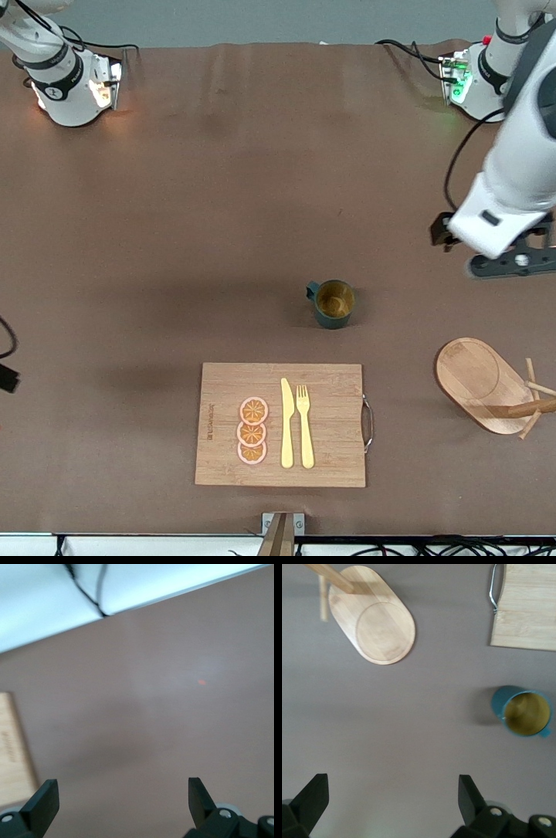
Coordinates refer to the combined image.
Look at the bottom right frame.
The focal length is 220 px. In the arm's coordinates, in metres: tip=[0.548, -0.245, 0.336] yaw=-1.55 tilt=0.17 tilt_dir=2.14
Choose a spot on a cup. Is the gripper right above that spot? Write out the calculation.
Cup: at (523, 712)
Spot straight below the gripper: (424, 704)
Offset right in the image ≈ 0.209 m
Offset up in the image ≈ -0.014 m
Image right, in the arm's axes = (cos(yaw), sin(yaw)) = (cos(-1.55), sin(-1.55)) = (0.021, -1.000)
Image up, in the arm's axes = (-sin(yaw), cos(yaw)) = (1.000, 0.021)
Move = offset right * image right + offset up * image up = 0.209 * (0.021, -1.000) + (-0.014) * (1.000, 0.021) = (-0.010, -0.209) m
Target = tip + move = (0.548, -0.245) + (-0.010, -0.209) = (0.538, -0.454) m
Distance to move = sqrt((-0.010)^2 + (-0.209)^2) = 0.209 m
Lined up (within 0.02 m)? 0.209 >= 0.02, so no
